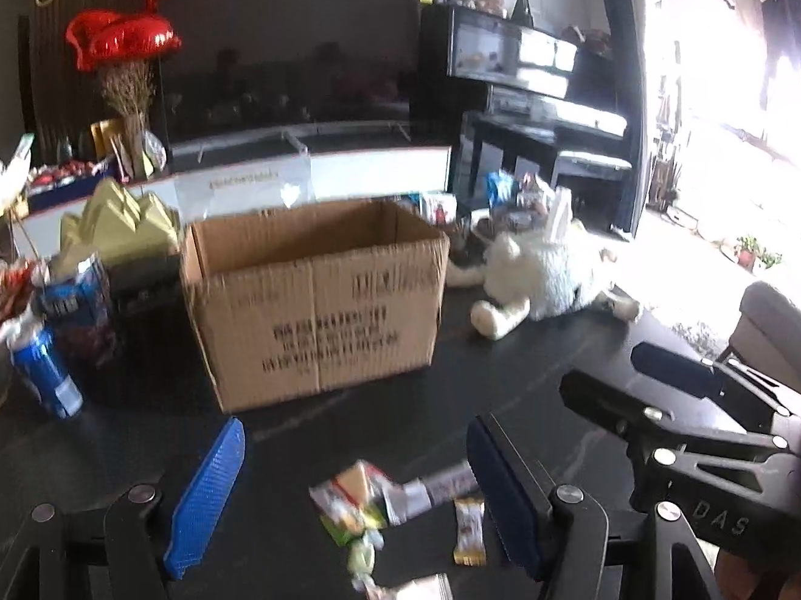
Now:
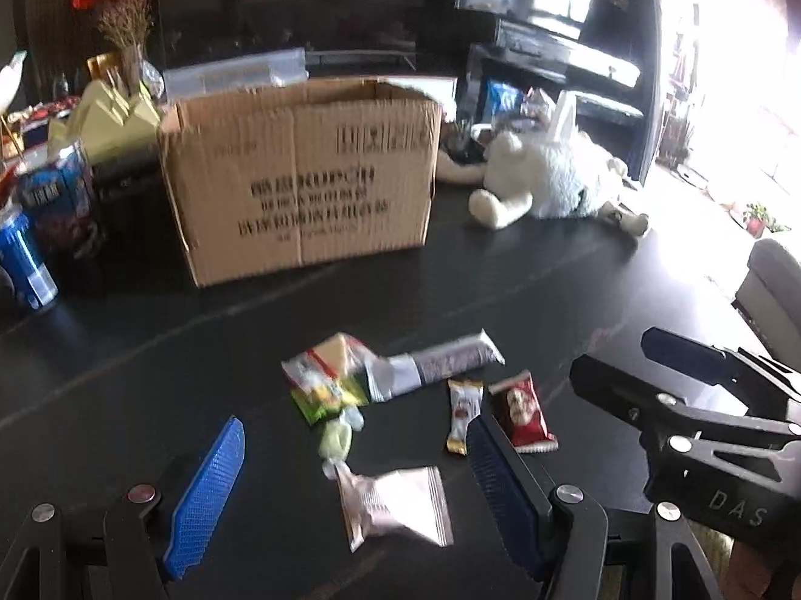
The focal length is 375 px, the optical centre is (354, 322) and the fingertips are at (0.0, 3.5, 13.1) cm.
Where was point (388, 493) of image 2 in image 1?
out of view
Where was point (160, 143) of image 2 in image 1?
[187, 295]
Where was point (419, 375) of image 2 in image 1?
[429, 500]
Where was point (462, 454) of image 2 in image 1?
[466, 563]
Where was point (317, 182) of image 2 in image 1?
[334, 323]
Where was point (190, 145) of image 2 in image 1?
[215, 296]
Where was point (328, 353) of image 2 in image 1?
[350, 483]
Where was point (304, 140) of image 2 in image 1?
[322, 288]
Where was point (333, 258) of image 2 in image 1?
[348, 383]
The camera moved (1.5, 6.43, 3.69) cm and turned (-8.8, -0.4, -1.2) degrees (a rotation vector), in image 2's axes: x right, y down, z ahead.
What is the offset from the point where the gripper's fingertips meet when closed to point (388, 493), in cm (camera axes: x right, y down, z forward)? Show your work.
Match in image 1: out of view, so can't triangulate
Depth by eye ≈ 19.4 cm
Right of the camera ≈ 1.9 cm
Down from the camera ≈ 9.6 cm
From the fingertips = (right, down, depth) - fingertips = (1.9, 9.6, 19.4) - (0.0, 3.5, 13.1) = (1.9, 6.1, 6.3) cm
Would closing now pinch that exact spot? no
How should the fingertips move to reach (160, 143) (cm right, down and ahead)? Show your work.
Match in image 1: (187, 295)
Lens distortion: too large to triangulate
Depth by eye ≈ 22.3 cm
Right of the camera ≈ -14.2 cm
Down from the camera ≈ -13.0 cm
From the fingertips = (right, down, depth) - fingertips = (-14.2, -13.0, 22.3) - (0.0, 3.5, 13.1) = (-14.2, -16.5, 9.2) cm
Would closing now pinch that exact spot? no
